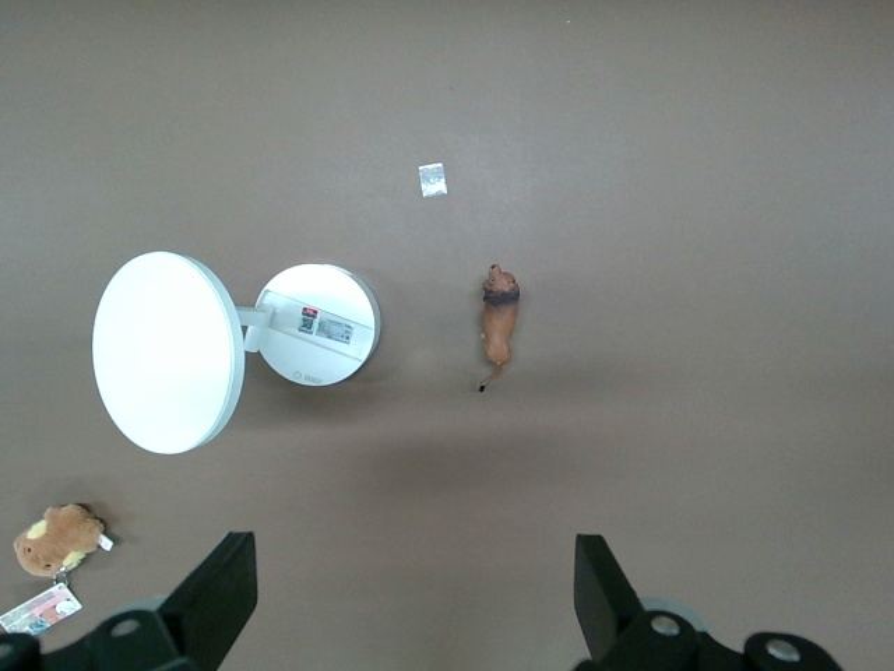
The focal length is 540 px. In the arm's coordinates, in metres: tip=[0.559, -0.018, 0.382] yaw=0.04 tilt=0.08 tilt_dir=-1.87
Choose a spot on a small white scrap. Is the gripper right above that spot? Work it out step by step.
Small white scrap: pixel (433, 181)
Going straight down, the gripper lands at: (451, 341)
Gap right in the picture: about -0.013 m
Gap up in the picture: about 0.158 m
Picture right, in the arm's axes = (cos(yaw), sin(yaw)) = (cos(0.04), sin(0.04)) = (0.999, 0.040)
Picture up, in the arm's axes = (-sin(yaw), cos(yaw)) = (-0.040, 0.999)
Move = gap right * picture right + gap up * picture up = -0.013 * (0.999, 0.040) + 0.158 * (-0.040, 0.999) = (-0.019, 0.157) m
New position = tip + move = (0.559, -0.018) + (-0.019, 0.157) = (0.540, 0.139) m
Distance to move = sqrt((-0.019)^2 + 0.157^2) = 0.158 m
Lined up (within 0.02 m)? 0.158 >= 0.02, so no
